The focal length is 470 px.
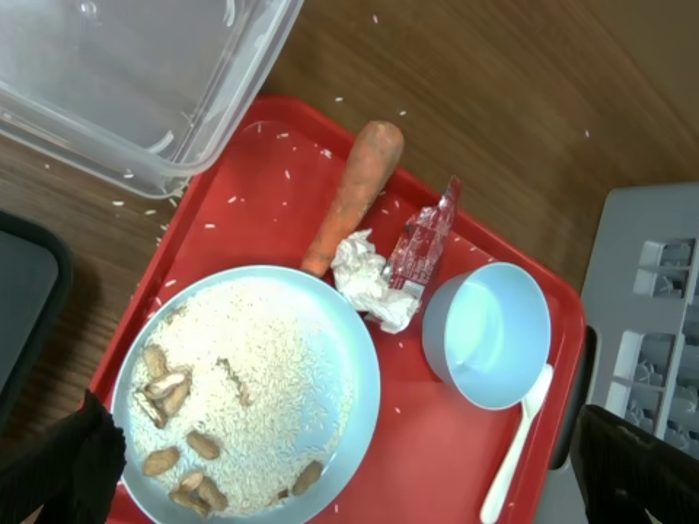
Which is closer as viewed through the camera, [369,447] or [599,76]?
[369,447]

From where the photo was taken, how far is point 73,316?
28.2cm

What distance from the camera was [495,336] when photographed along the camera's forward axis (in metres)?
0.432

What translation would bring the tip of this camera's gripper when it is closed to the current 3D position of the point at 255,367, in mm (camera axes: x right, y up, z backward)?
(-64, -39, -232)

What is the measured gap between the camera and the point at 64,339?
0.917 feet

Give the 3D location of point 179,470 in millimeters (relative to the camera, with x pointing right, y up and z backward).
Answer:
(-109, -135, -302)

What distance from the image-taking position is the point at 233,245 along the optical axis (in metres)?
0.327

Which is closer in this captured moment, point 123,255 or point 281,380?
point 123,255

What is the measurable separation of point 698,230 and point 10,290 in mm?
548

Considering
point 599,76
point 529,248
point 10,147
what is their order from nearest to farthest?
point 10,147 < point 529,248 < point 599,76

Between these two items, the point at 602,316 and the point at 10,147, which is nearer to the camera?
the point at 10,147

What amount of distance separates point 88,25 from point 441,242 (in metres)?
0.282

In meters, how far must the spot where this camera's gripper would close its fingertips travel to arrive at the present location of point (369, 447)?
0.302

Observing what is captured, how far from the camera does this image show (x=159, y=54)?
308mm

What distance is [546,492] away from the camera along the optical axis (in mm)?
450

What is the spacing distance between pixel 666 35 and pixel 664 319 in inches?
12.63

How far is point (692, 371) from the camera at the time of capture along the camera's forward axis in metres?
0.540

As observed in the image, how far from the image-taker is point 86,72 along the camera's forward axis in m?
0.288

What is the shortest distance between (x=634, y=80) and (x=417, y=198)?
0.367 meters

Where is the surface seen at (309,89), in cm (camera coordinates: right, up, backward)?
(-3.1, 13.3, -36.3)

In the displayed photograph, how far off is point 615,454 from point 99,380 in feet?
0.905

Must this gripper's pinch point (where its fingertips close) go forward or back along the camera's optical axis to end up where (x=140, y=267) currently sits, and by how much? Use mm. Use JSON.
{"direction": "forward", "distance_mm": 206}

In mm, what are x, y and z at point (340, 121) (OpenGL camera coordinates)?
(-8, 111, -375)

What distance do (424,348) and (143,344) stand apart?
0.218 metres

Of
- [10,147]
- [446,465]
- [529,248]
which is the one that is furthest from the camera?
[529,248]

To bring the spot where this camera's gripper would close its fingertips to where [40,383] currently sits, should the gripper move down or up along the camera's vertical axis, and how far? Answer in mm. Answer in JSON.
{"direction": "down", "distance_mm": 37}

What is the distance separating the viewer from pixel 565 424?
0.461m
